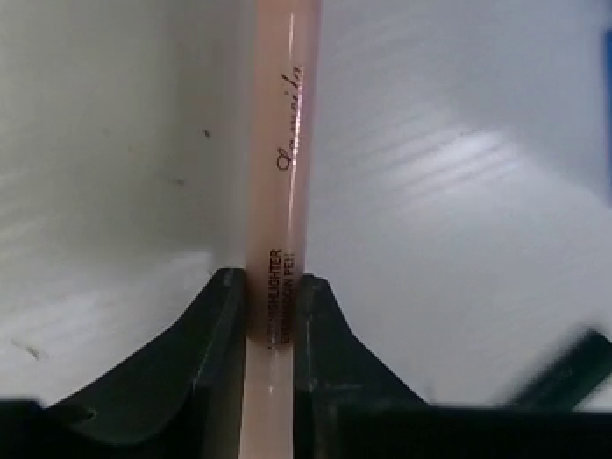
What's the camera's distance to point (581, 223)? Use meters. 0.189 m or so.
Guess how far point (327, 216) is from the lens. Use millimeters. It's roughly 164 mm from the lens.
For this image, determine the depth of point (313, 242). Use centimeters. Estimated at 16.6 cm.
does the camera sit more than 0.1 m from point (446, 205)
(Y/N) Y
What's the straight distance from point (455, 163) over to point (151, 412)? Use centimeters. Roughly 11.3 cm.
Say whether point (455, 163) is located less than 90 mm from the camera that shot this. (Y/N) N
